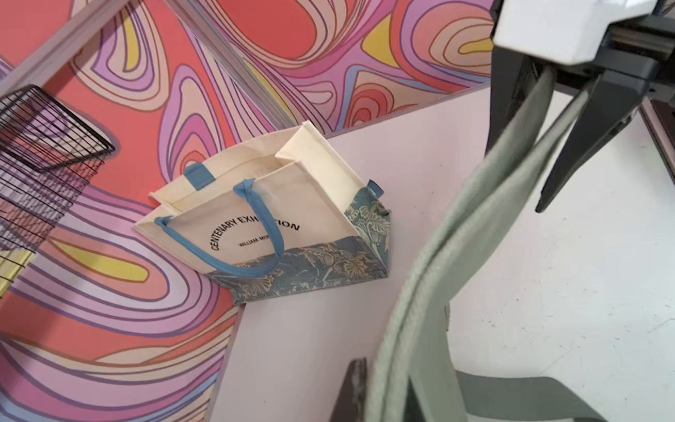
<question>Can you estimate how far the spot at <527, 25> is from the spot at <265, 320>?
A: 31.8 cm
B: 62.8 cm</question>
<answer>B</answer>
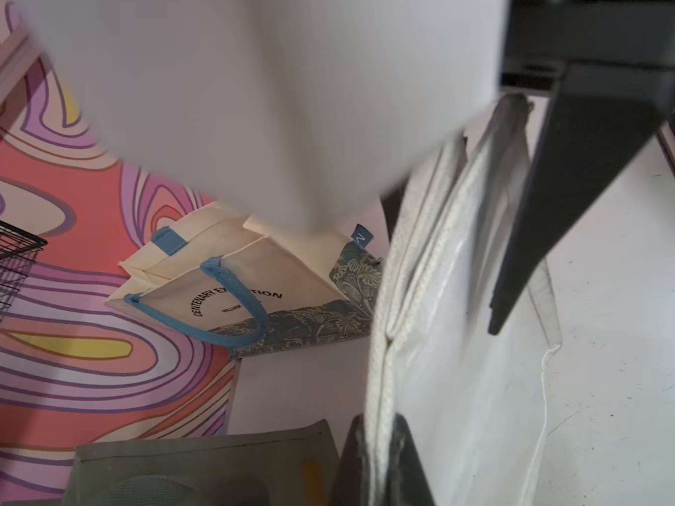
<question>Can you estimate how far the spot at <615, 296> is from the spot at <26, 357>?
A: 73.0 cm
B: 18.7 cm
C: 37.0 cm</question>
<answer>A</answer>
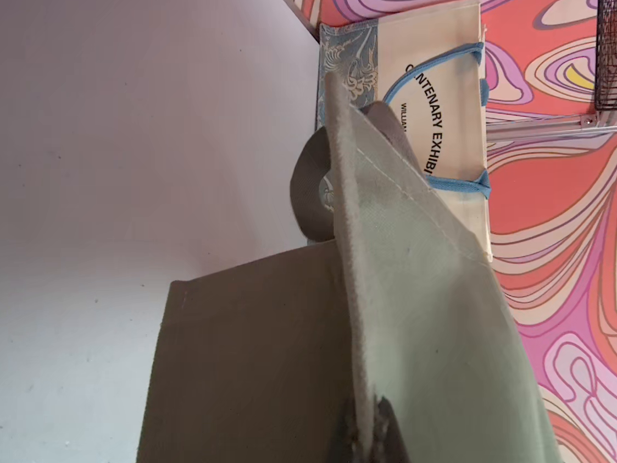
<question>Can you estimate how far the spot at <7, 343> is from the spot at <530, 238>?
A: 83.0 cm
B: 48.9 cm</question>
<answer>A</answer>
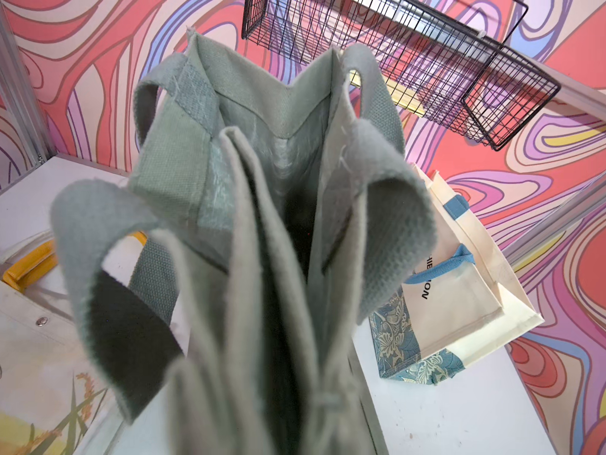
<question>Can you estimate how far the spot at <472, 87> is from the spot at <506, 358>?
A: 27.4 cm
B: 57.5 cm
C: 13.0 cm
D: 120.8 cm</question>
<answer>B</answer>
